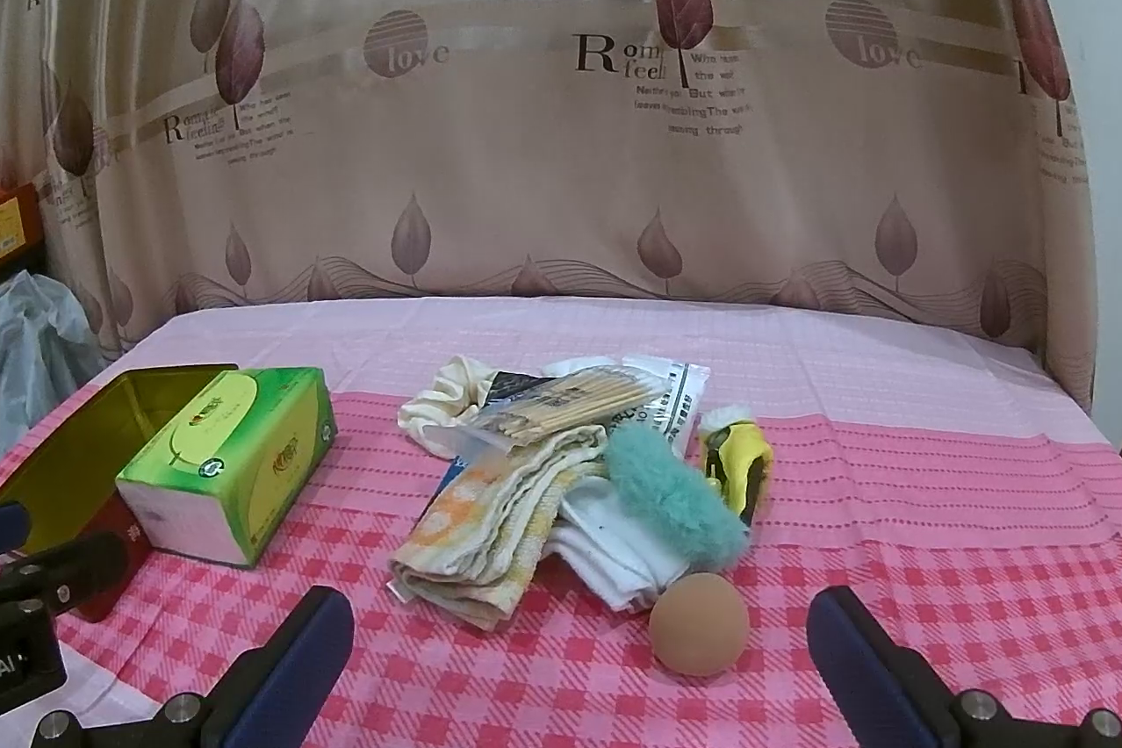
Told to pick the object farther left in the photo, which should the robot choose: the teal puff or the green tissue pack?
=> The green tissue pack.
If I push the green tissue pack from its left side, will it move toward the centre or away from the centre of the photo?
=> Toward the centre.
